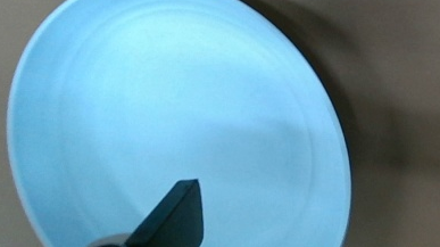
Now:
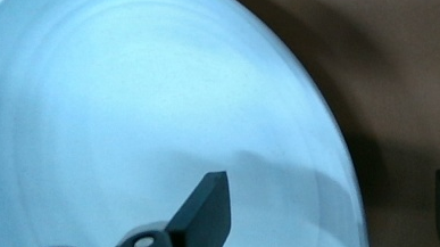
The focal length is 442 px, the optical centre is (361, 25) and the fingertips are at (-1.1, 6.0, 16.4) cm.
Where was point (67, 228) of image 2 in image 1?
[107, 192]
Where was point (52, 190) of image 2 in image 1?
[94, 163]
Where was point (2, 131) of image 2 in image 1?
[50, 119]
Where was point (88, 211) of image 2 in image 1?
[125, 177]
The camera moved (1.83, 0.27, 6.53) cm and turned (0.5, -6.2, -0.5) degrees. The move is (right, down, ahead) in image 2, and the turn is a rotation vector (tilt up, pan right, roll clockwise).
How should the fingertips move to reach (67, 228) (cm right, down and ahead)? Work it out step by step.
In image 1: (107, 192)
Lens distortion: small
Without the rotation = (107, 192) rotated by (-0.5, 6.2, 0.5) degrees = (165, 185)
Shift in x = 165 - 67 = 98 px
Pixels from centre = 165 - 361 = -196 px
Depth = (focal length * move right - pixels from centre * move ahead) / shift = (442 * 1.83 - (-196) * 6.53) / 98 = (808.86 - (-1279.88)) / 98 = 2088.74 / 98 = 21.3 cm
Right of the camera: about -14.3 cm
Down from the camera: about 9.9 cm
Offset = (right, down, depth) - fingertips = (-14.3, 9.9, 21.3) - (-1.1, 6.0, 16.4) = (-13.2, 3.9, 4.9) cm
Is that point where the fingertips would close? no
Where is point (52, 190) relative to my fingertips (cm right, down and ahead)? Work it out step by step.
In image 1: (94, 163)
Lens distortion: small
Without the rotation = (94, 163) rotated by (-0.5, 6.2, 0.5) degrees = (154, 157)
Shift in x = 154 - 52 = 102 px
Pixels from centre = 154 - 361 = -207 px
Depth = (focal length * move right - pixels from centre * move ahead) / shift = (442 * 1.83 - (-207) * 6.53) / 102 = (808.86 - (-1351.71)) / 102 = 2160.57 / 102 = 21.2 cm
Right of the camera: about -15.0 cm
Down from the camera: about 8.0 cm
Offset = (right, down, depth) - fingertips = (-15.0, 8.0, 21.2) - (-1.1, 6.0, 16.4) = (-13.9, 2.0, 4.8) cm
Is that point where the fingertips would close? no
